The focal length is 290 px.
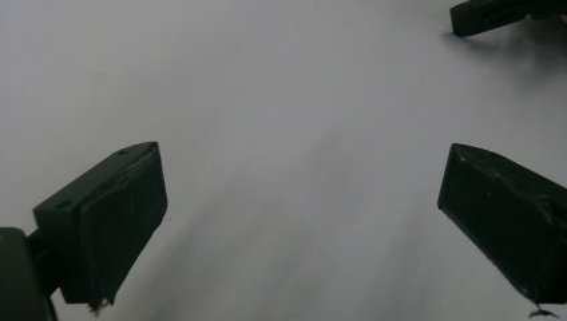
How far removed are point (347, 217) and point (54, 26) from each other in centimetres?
19.9

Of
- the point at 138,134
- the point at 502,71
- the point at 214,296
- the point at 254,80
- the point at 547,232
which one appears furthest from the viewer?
the point at 502,71

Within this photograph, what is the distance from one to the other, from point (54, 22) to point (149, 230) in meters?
0.164

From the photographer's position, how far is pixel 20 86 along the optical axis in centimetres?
14.9

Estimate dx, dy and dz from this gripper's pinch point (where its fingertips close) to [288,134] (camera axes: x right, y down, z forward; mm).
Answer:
(-2, -10, 55)

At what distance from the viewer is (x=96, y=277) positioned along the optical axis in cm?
6.2

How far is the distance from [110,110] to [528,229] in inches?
6.90

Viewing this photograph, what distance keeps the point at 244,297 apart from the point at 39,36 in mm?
181

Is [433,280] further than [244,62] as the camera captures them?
No

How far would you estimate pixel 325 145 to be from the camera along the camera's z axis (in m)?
0.164

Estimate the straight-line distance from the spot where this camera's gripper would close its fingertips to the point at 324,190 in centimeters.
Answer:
5.3

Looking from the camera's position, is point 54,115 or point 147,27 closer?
point 54,115

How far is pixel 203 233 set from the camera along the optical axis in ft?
0.446

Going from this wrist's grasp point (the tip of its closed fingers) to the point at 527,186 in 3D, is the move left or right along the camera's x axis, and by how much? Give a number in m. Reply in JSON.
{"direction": "right", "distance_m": 0.053}

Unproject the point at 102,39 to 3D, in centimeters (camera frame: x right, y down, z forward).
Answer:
(-10.7, -7.1, 17.0)

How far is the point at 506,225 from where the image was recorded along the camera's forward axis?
70 mm

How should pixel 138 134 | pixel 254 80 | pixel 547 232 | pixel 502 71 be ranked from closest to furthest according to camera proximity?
pixel 547 232
pixel 138 134
pixel 254 80
pixel 502 71

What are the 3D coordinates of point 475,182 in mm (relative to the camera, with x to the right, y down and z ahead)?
(52, 6, 78)

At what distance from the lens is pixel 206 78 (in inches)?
6.67

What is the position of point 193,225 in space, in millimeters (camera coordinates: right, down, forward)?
(-43, 30, 136)

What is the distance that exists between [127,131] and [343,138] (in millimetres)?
116

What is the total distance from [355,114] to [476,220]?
107mm

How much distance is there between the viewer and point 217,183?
146 mm

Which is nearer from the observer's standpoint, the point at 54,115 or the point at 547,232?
the point at 547,232

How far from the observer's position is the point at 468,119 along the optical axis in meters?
0.190

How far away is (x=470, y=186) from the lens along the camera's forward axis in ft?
0.263

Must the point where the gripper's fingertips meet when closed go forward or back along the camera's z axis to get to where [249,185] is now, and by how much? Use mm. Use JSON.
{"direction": "forward", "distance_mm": 41}
